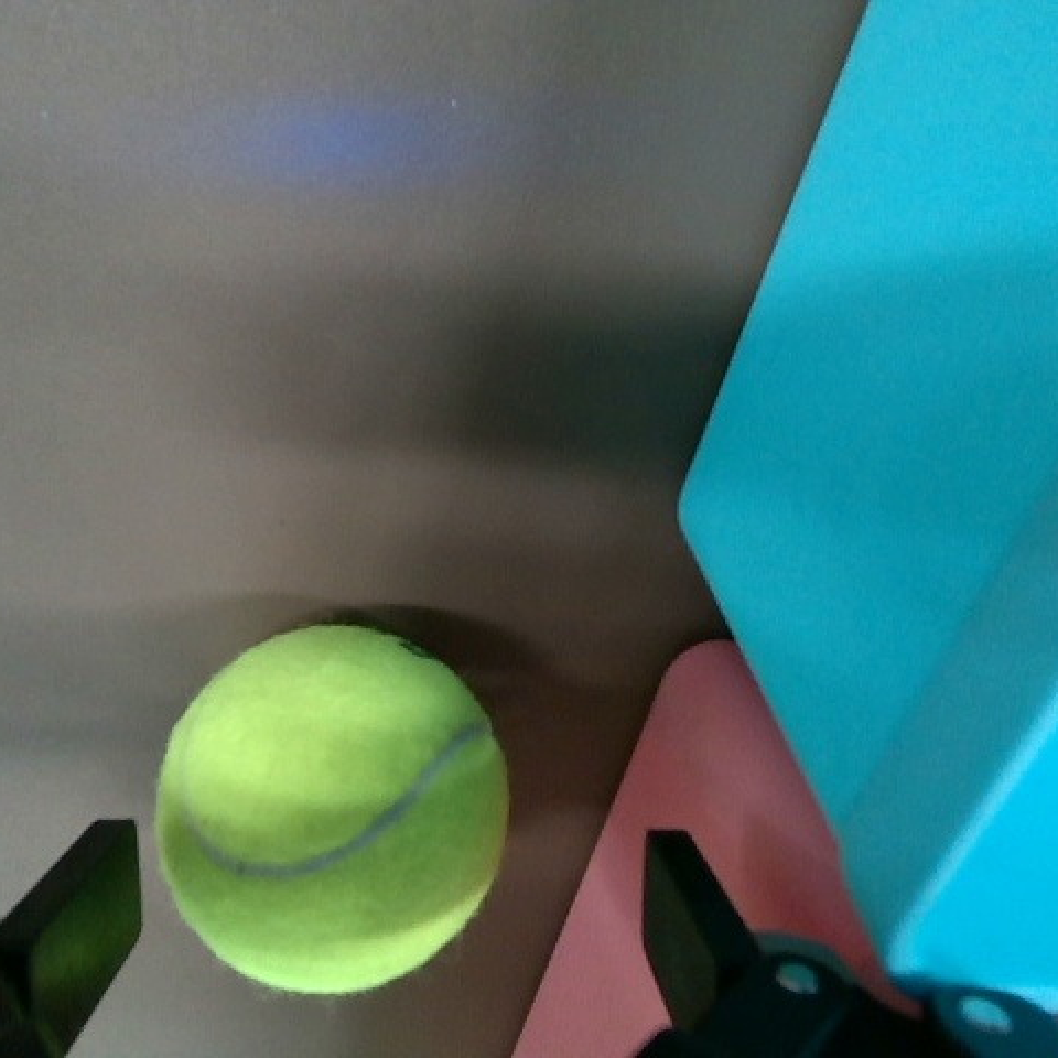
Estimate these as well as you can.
[INFO] the tennis ball near (331, 814) est. width: 6.1 cm
[INFO] range to the tennis ball near (331, 814): 13.6 cm
